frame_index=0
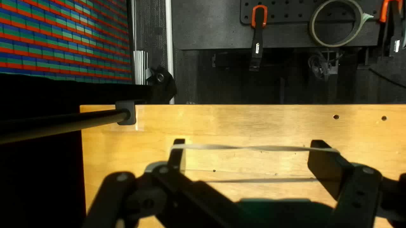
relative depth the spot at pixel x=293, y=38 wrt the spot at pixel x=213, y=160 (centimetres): 14.1
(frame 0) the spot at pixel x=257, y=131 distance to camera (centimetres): 47.0
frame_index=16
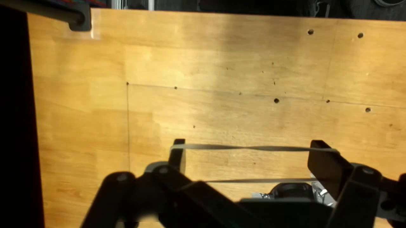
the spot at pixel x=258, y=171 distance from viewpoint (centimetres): 47.8
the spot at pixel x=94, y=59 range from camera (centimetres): 47.4
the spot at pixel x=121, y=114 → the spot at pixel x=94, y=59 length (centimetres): 12.4
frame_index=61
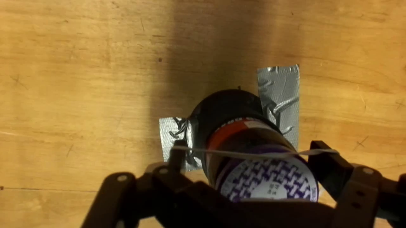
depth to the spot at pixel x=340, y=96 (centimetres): 27.5
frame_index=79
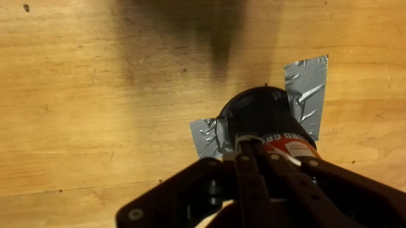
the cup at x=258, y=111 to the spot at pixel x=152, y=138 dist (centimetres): 13.4
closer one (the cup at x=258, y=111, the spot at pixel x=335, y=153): cup at x=258, y=111
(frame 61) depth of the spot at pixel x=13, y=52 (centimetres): 24.1
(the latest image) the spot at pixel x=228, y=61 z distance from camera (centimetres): 24.3
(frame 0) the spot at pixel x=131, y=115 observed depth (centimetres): 51.5
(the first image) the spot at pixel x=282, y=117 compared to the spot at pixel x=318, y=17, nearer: spot at pixel x=282, y=117
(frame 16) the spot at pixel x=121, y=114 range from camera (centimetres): 49.5
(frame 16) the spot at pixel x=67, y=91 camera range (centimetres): 50.3
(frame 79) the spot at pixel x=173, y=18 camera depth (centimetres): 21.4
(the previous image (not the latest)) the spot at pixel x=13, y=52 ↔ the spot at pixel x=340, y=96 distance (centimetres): 36.3
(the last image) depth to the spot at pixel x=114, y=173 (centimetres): 31.5
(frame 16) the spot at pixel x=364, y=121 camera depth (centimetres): 41.9
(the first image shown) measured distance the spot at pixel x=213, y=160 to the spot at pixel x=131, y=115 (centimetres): 20.5
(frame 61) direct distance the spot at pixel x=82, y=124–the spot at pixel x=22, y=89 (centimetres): 7.1
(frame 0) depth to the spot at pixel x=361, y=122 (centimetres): 42.9
